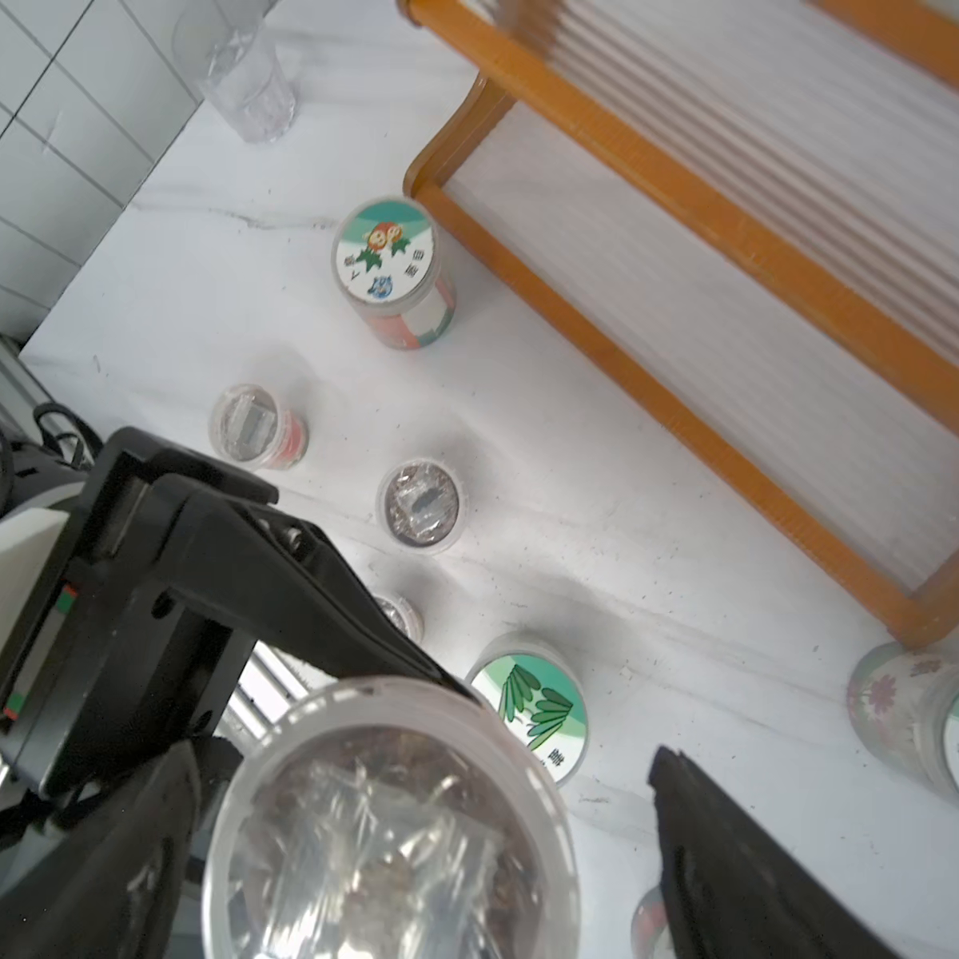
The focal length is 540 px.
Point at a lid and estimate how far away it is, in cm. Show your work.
Location: (385, 244)
Edge pixels: (385, 198), (385, 303)
Apparent size = 303 − 198 = 105 px
Actual size ≈ 7.6 cm
Depth = focal length × actual size ÷ apparent size = 540 × 7.6 ÷ 105 = 39.1 cm
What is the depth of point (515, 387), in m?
0.45
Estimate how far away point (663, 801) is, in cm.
9.2
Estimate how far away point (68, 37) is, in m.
0.50
